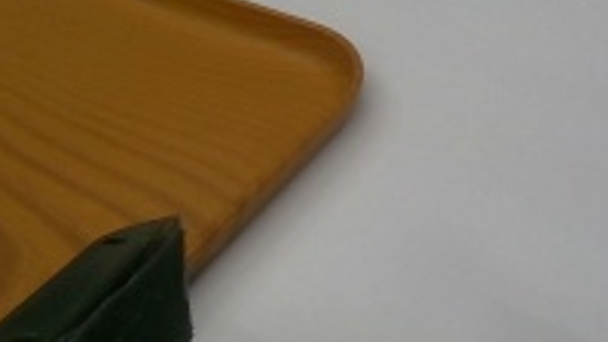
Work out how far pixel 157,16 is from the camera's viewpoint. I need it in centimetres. 27.8 cm.
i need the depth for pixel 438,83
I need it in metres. 0.241 m.
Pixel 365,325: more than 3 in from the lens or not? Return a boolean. True
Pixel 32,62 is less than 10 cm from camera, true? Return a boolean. False
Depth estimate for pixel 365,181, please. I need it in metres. 0.205 m.
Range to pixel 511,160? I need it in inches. 8.2 in.
